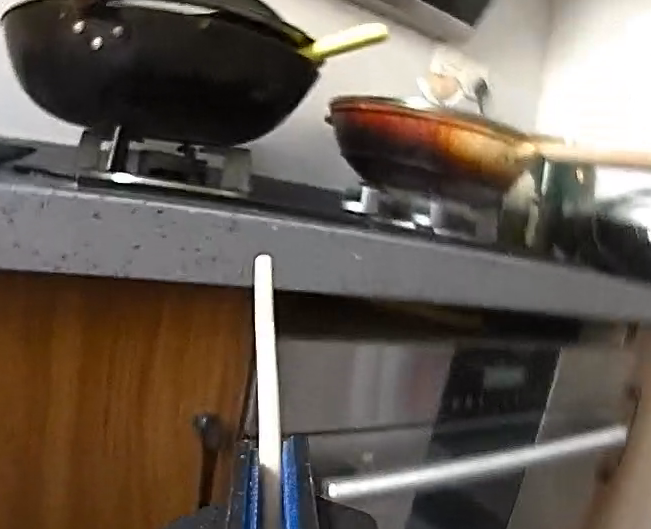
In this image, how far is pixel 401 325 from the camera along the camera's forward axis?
21.09 inches

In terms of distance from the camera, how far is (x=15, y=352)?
32.2cm

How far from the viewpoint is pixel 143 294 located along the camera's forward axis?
365 mm

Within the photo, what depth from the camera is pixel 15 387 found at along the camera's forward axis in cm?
32.6

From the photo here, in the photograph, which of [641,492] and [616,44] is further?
[616,44]

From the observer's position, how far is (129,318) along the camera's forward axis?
36.1cm

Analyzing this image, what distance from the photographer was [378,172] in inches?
34.02

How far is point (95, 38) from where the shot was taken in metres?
0.478

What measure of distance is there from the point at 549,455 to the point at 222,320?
404 millimetres

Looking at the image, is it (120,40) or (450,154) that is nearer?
(120,40)

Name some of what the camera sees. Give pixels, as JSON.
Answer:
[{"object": "wooden chopstick", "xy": [270, 411]}]

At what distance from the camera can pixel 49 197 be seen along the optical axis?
295 millimetres

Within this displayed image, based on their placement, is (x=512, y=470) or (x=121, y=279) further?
(x=512, y=470)

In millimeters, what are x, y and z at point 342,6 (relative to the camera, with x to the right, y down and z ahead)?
(38, -479, 1075)

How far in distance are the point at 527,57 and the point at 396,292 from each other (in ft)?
3.806

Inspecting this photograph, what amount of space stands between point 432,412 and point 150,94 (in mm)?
387

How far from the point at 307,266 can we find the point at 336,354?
9.6 cm

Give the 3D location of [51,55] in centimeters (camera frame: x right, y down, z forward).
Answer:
(-24.5, -19.5, 50.0)
